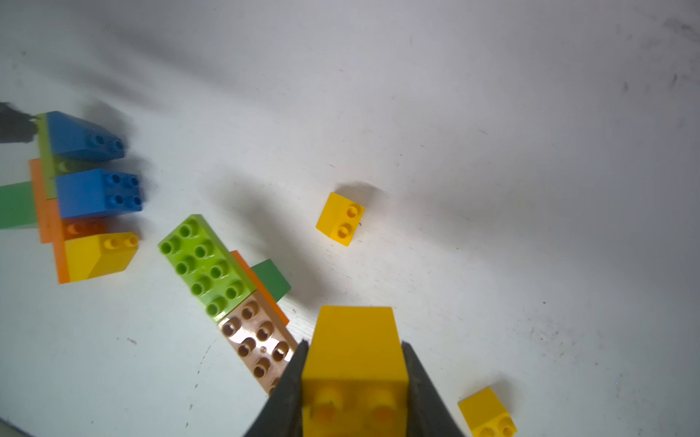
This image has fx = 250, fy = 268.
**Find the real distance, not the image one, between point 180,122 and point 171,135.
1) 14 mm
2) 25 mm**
1

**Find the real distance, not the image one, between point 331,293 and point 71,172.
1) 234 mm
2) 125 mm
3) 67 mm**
1

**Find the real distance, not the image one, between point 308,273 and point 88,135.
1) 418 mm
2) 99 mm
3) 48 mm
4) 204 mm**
4

